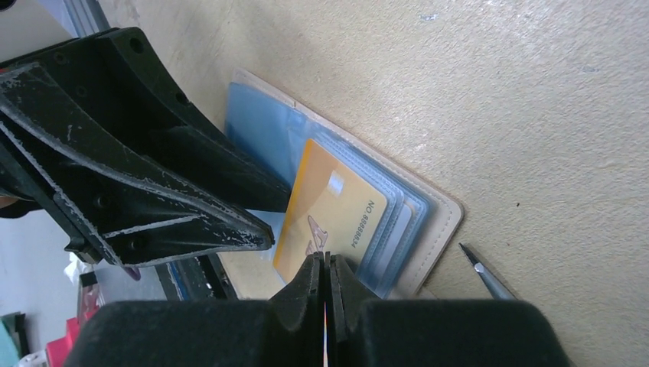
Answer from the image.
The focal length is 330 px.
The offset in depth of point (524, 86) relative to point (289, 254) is -3.1 inches.
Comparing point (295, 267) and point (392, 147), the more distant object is point (295, 267).
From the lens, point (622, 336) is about 3.8 inches away.
